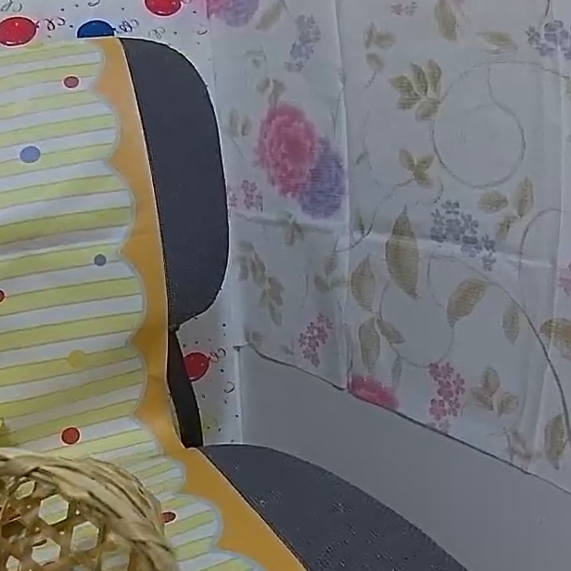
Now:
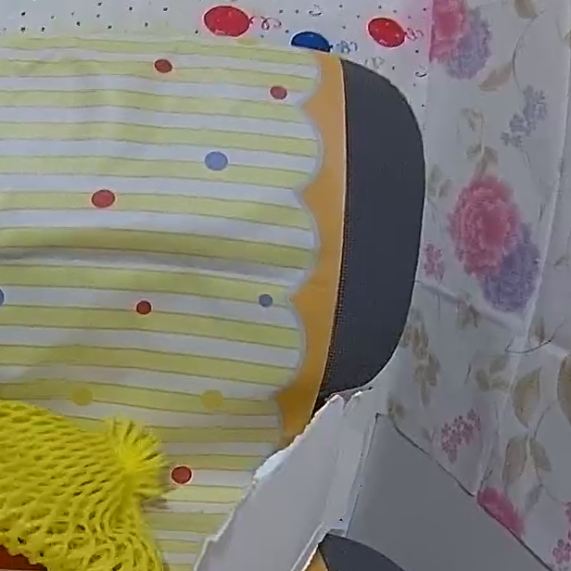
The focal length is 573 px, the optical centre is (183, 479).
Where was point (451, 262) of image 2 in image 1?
[267, 190]
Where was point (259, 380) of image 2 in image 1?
[113, 330]
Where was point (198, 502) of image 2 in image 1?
[95, 455]
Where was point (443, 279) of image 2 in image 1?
[263, 207]
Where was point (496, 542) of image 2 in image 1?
[377, 422]
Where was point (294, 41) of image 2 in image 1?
[79, 33]
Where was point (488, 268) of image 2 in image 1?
[300, 185]
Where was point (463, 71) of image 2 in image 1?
[240, 19]
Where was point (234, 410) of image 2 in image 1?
[98, 363]
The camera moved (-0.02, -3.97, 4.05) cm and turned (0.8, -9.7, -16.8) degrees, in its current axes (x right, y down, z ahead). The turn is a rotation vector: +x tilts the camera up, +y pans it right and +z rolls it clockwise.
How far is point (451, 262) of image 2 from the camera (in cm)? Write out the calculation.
Match in image 1: (267, 190)
Lens distortion: too large to triangulate
Depth ~ 54.7 cm
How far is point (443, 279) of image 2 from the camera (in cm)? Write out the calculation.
Match in image 1: (263, 207)
Lens distortion: too large to triangulate
Depth ~ 56.3 cm
